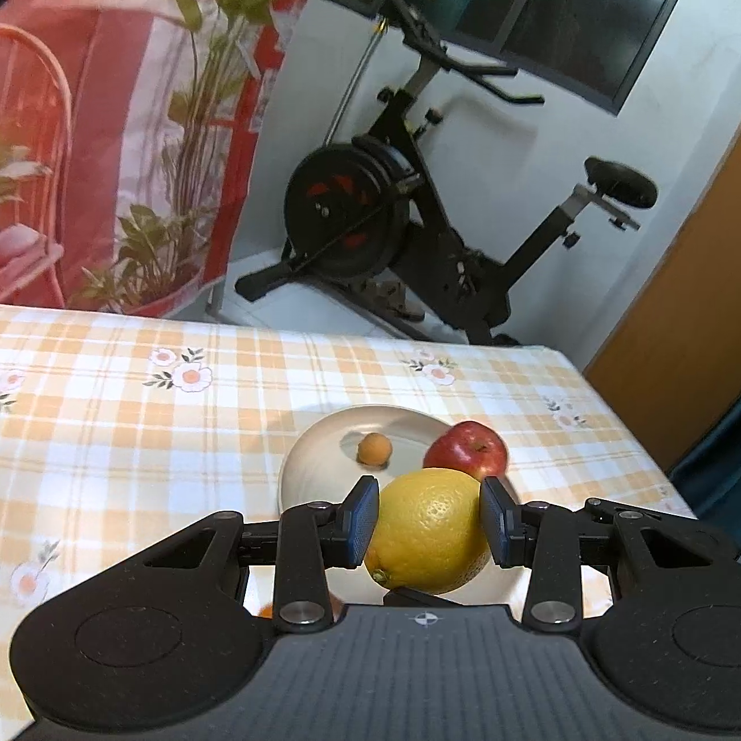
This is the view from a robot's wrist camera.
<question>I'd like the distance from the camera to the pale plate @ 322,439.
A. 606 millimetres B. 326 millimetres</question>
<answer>B. 326 millimetres</answer>
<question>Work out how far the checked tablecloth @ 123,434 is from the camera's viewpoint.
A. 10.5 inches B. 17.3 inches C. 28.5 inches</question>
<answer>A. 10.5 inches</answer>
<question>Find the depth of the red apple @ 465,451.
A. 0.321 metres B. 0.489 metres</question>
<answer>A. 0.321 metres</answer>
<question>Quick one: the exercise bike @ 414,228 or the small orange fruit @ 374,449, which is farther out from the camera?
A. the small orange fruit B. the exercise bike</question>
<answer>B. the exercise bike</answer>
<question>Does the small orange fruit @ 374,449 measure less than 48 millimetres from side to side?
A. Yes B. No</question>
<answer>A. Yes</answer>
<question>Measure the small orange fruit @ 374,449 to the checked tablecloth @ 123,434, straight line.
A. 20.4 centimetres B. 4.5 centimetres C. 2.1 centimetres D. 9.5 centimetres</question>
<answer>A. 20.4 centimetres</answer>
